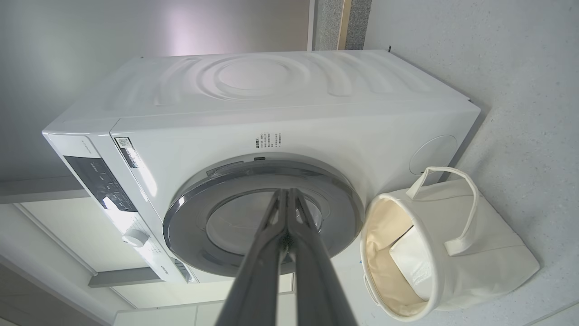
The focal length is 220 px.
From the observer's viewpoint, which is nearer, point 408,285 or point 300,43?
point 408,285

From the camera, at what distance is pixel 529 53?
371mm

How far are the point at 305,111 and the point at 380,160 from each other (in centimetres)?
20.5

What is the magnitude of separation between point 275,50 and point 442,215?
3.652 feet

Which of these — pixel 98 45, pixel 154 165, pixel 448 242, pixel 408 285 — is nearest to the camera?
pixel 448 242

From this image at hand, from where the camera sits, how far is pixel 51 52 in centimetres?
104.3

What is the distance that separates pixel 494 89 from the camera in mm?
440

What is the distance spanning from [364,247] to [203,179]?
1.586ft

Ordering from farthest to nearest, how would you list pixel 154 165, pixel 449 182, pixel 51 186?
pixel 51 186
pixel 449 182
pixel 154 165

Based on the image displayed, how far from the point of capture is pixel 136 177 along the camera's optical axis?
1.402ft

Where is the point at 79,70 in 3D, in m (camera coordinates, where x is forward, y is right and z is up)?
(1.110, -1.078, 0.470)

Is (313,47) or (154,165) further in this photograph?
(313,47)

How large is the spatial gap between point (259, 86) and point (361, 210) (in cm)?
36.5

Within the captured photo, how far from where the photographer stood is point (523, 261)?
363mm

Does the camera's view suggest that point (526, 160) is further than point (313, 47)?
No

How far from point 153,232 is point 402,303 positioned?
2.078 ft

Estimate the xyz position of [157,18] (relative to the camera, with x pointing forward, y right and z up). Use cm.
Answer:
(104.1, -62.5, 68.6)

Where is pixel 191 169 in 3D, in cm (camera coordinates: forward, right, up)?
(42.7, -18.6, -1.5)

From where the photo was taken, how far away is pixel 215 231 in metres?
0.584

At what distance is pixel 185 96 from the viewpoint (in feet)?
1.476

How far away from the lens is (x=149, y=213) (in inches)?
19.75

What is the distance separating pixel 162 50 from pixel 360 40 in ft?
3.168

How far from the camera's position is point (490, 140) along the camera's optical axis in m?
0.456
